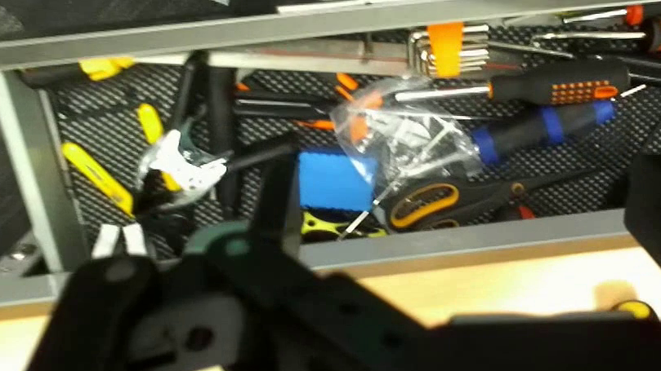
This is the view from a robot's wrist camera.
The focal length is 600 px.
I need to know: is the spot at (305, 32) nearer the camera than the spot at (537, 149) is? (yes/no) yes
How big is the depth gap between the spot at (538, 209) and the spot at (461, 294) in mm? roughly 93 millimeters
How much distance separates the camera from the spot at (424, 308) in mm? roughly 430 millimeters
camera to the spot at (644, 6) distance pls
Use mm. roughly 446 millimeters
Guess how far the spot at (42, 290) is from the lens. Use mm. roughly 482 millimeters
